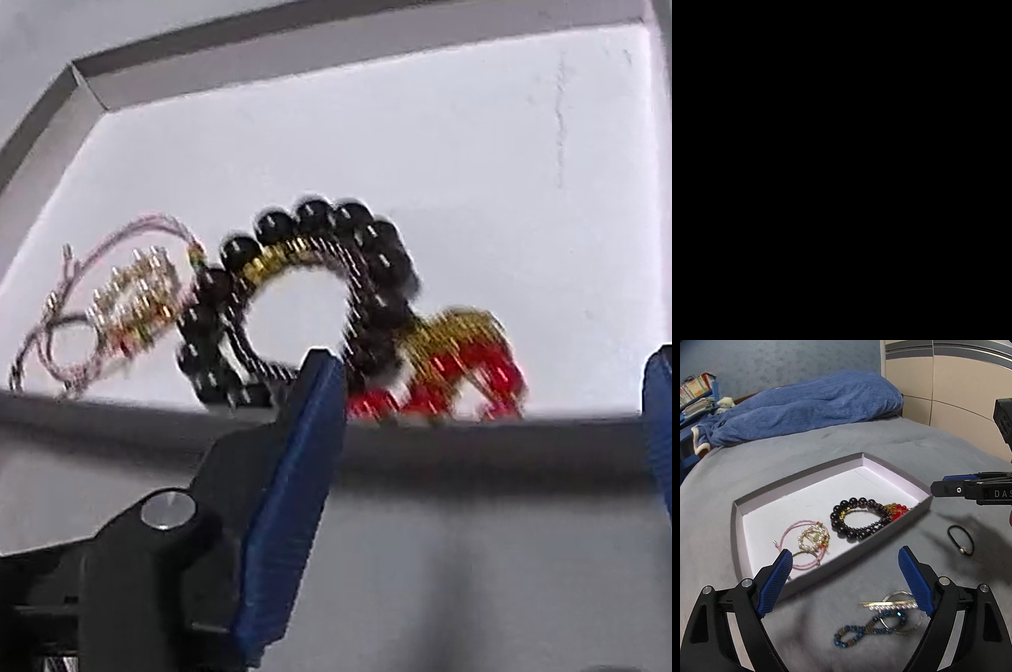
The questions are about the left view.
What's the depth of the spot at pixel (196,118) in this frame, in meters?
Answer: 0.337m.
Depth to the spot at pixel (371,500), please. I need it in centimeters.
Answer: 19.5cm.
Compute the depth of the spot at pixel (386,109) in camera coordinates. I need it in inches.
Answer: 11.1in.
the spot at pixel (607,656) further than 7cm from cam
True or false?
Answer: True.
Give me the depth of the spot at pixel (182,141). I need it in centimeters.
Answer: 33.0cm.
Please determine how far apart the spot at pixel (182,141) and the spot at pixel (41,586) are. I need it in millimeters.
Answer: 280mm.
